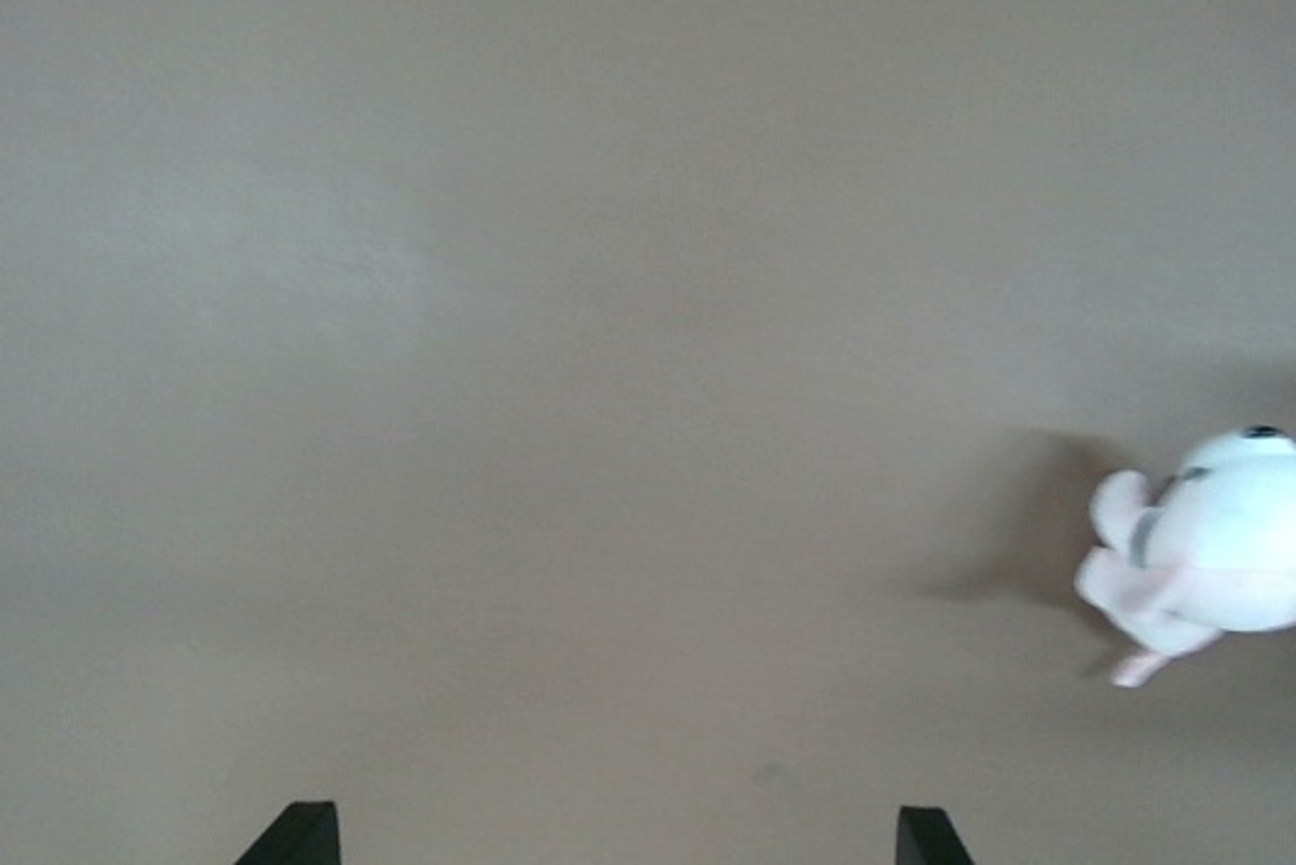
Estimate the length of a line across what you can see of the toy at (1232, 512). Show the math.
Physical span ≈ 10.7 cm
Edges: (1205, 442), (1276, 626)
Apparent span = √((1276 - 1205)² + (626 - 442)²) = 197 px
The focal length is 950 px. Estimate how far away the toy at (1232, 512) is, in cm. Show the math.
Depth = focal length · physical span / apparent span = 950 · 10.7 / 197 = 51.6 cm
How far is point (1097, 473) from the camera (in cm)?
64.9
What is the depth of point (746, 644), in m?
0.662
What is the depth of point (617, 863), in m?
0.682
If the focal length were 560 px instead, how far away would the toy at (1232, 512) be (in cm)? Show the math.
Depth = focal length · physical span / apparent span = 560 · 10.7 / 197 = 30.4 cm
